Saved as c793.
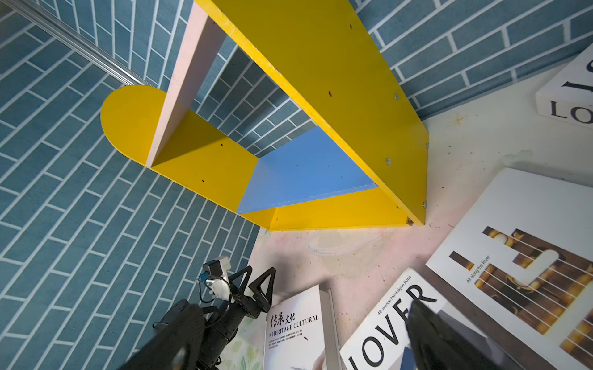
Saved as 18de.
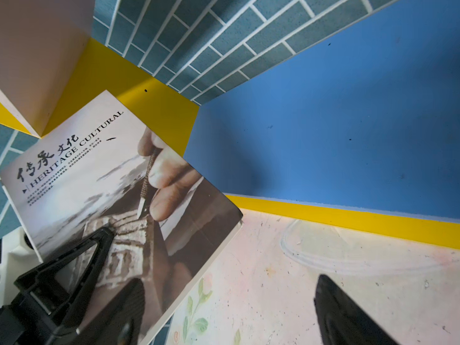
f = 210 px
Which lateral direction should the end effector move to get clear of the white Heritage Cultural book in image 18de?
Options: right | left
right
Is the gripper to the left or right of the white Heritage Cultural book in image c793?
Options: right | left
left
